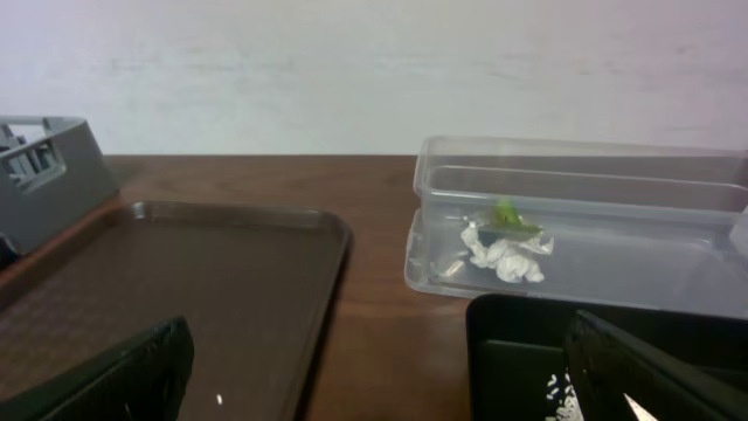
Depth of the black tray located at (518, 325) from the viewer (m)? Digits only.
0.286
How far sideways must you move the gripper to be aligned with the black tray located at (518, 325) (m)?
0.111 right
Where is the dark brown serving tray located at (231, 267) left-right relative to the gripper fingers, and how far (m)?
0.138 left
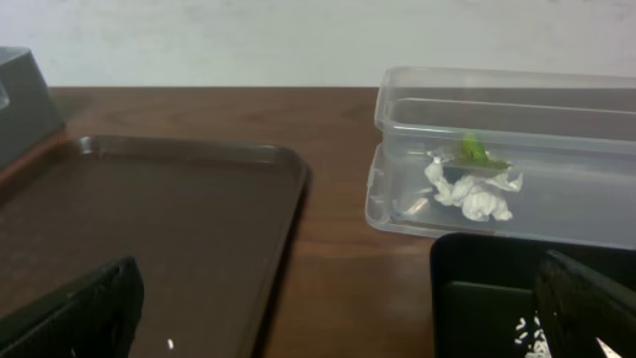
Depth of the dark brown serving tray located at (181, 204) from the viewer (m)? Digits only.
0.374
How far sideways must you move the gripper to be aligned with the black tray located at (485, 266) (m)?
0.111 right
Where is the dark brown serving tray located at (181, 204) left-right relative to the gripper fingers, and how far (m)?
0.141 left
